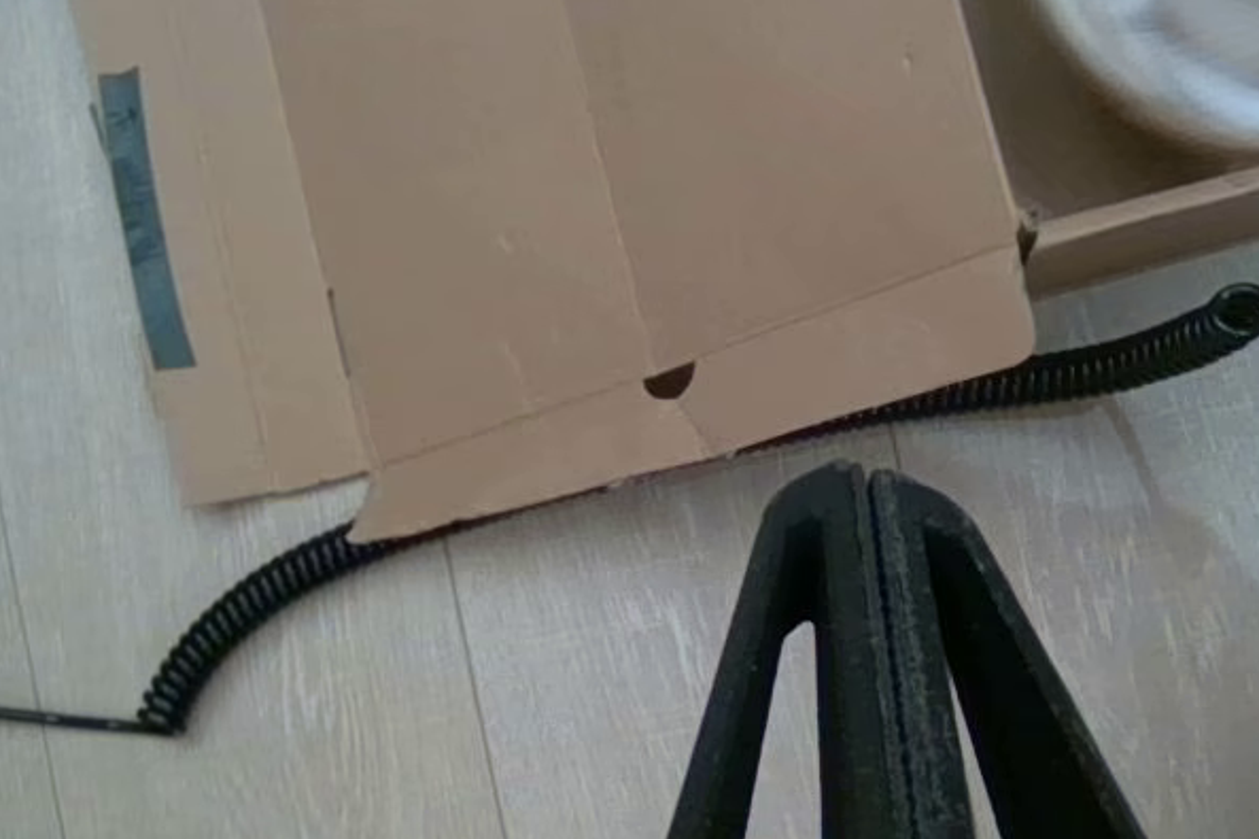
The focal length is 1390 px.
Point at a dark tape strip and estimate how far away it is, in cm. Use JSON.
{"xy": [124, 122], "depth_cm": 66.9}
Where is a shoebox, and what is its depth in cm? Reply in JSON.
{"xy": [616, 153], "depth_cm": 59.1}
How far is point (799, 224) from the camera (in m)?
0.548
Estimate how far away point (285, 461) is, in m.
0.659
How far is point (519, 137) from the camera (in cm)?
61.1
